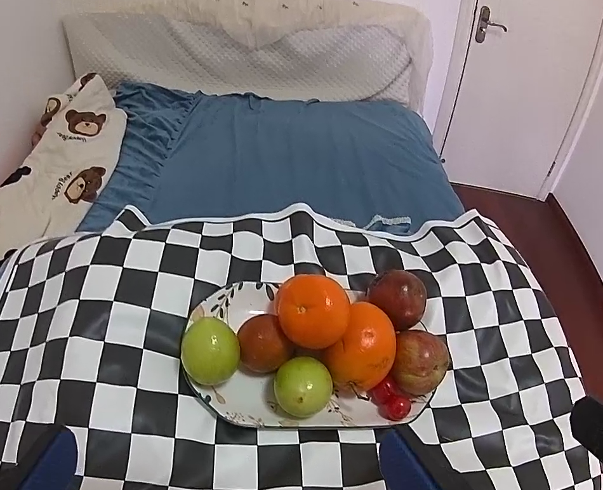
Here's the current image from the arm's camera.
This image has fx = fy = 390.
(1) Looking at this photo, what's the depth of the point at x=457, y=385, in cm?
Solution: About 40.8 cm.
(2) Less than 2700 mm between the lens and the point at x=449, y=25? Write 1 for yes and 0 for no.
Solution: 1
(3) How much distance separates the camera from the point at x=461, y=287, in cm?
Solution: About 46.5 cm.
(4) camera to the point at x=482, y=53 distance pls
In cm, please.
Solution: About 153.7 cm.
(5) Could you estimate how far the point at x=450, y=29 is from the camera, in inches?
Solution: About 57.9 in.
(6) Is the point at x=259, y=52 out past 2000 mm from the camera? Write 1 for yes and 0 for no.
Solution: 0
